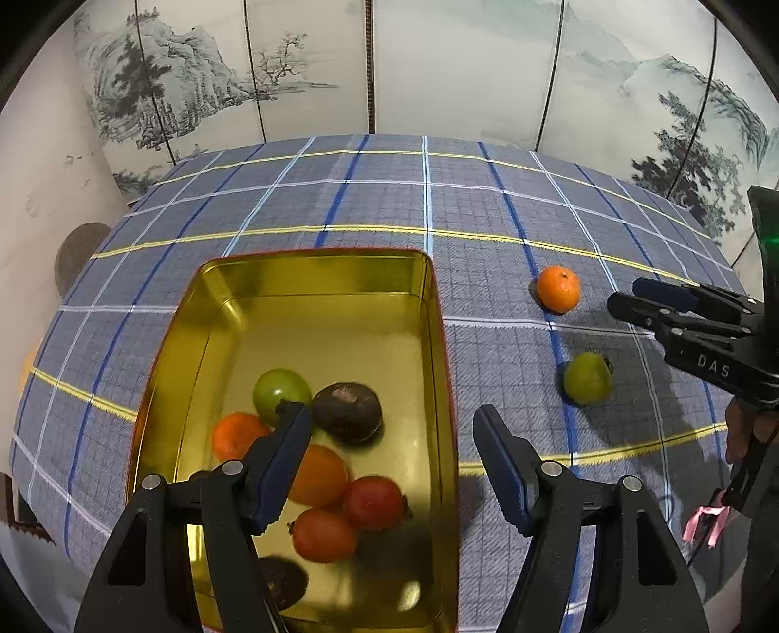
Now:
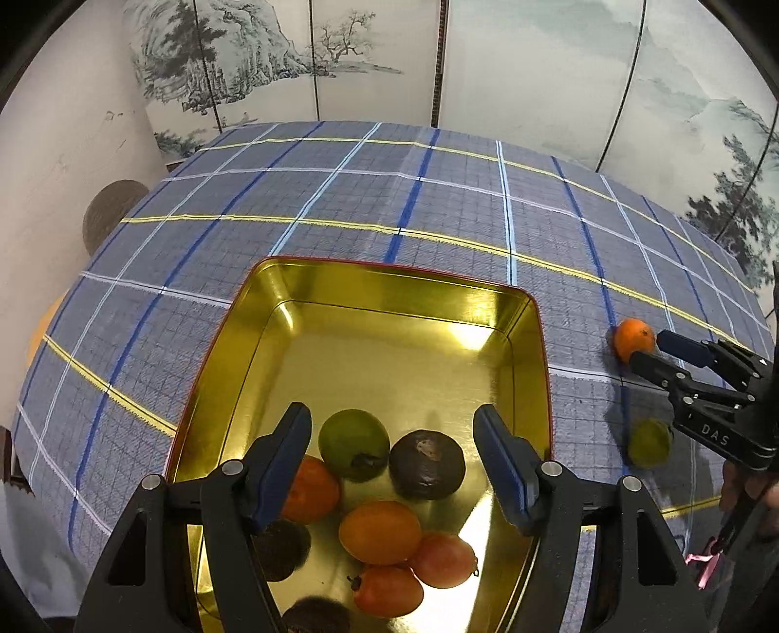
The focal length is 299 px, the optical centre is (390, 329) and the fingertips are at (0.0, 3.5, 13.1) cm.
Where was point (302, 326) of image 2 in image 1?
[247, 318]
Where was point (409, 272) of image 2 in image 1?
[325, 253]
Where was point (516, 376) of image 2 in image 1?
[431, 331]
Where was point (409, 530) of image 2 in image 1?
[335, 472]
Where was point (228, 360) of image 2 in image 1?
[181, 352]
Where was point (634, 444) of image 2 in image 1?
[570, 382]
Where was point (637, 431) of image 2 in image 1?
[571, 369]
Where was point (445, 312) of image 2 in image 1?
[363, 286]
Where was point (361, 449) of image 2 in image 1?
[283, 397]
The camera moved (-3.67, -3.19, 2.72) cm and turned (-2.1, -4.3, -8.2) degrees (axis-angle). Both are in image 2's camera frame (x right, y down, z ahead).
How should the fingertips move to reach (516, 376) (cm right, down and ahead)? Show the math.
In image 1: (431, 331)
Lens distortion: too large to triangulate
Depth ~ 17.9 cm
Right of the camera ~ 8.1 cm
Down from the camera ~ 3.0 cm
From the fingertips = (right, down, depth) - fingertips = (8.1, 3.0, 17.9) - (0.0, 3.5, 13.1) = (8.1, -0.5, 4.8) cm
Between the fingers? no
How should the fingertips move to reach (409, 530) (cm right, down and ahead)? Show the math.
In image 1: (335, 472)
Lens distortion: too large to triangulate
Depth ~ 11.5 cm
Right of the camera ~ 0.9 cm
Down from the camera ~ 9.2 cm
From the fingertips = (right, down, depth) - fingertips = (0.9, 9.2, 11.5) - (0.0, 3.5, 13.1) = (0.9, 5.7, -1.6) cm
Between the fingers? no
